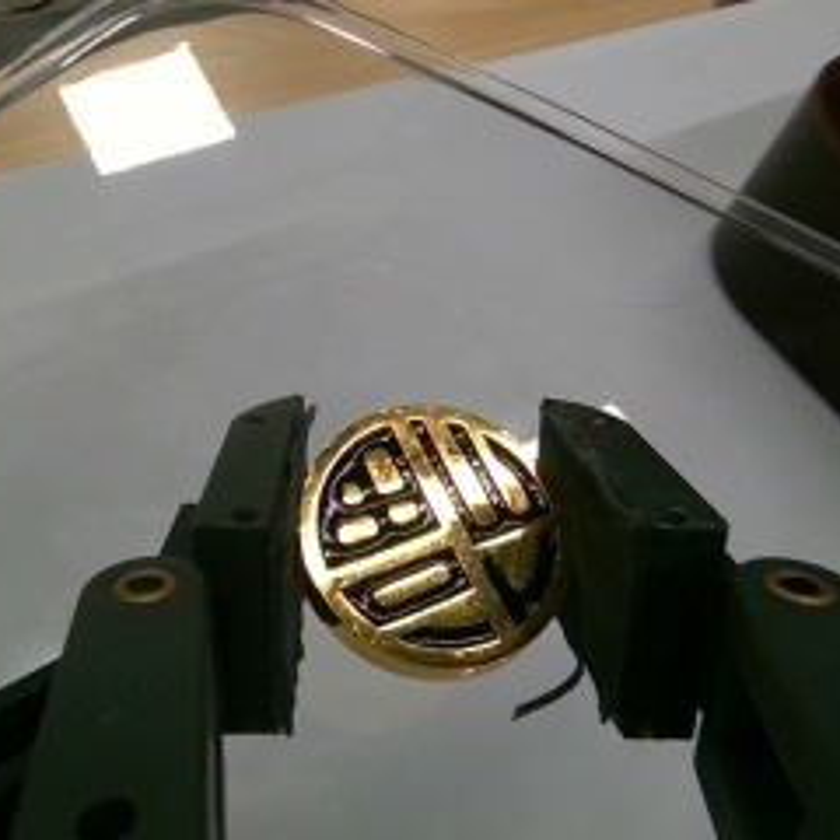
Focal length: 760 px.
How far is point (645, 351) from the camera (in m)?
0.25
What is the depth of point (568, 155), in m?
0.30
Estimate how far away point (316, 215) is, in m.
0.26
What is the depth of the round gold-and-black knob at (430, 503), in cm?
9.6
